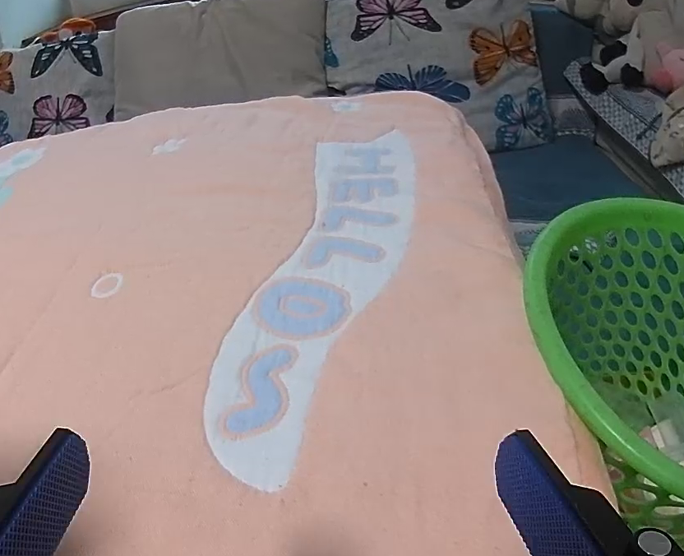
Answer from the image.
Does pixel (614, 107) or the bed near (140, 385) sit farther from the camera?
Pixel (614, 107)
Estimate the camera's range to the green basket near (601, 247). A rough figure will do.
361mm
What's the depth to pixel (192, 11)? A rough figure will do.
1160mm
Looking at this photo, is pixel (528, 67) or pixel (99, 442) farther from where the picture was taken?
Pixel (528, 67)
I want to know how far pixel (271, 340) is from the camera. A rough figure will do.
282mm
